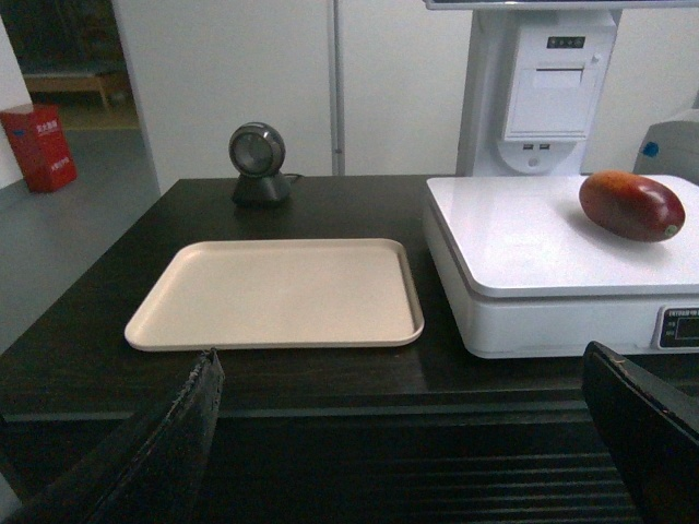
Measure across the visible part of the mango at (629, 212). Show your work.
Physical size ≈ 6.1 cm
Opposite edges: (622, 237), (641, 175)
Size in the image = √((641 - 622)² + (237 - 175)²) = 65 px
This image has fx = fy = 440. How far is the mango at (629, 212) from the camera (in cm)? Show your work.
Depth = focal length × physical size / size in the image = 440 × 6.1 / 65 = 41.3 cm
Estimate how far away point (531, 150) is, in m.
0.641
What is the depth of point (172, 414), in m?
0.079
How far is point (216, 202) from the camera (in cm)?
76.5
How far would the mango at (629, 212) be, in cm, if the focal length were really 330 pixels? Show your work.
Depth = focal length × physical size / size in the image = 330 × 6.1 / 65 = 31.0 cm
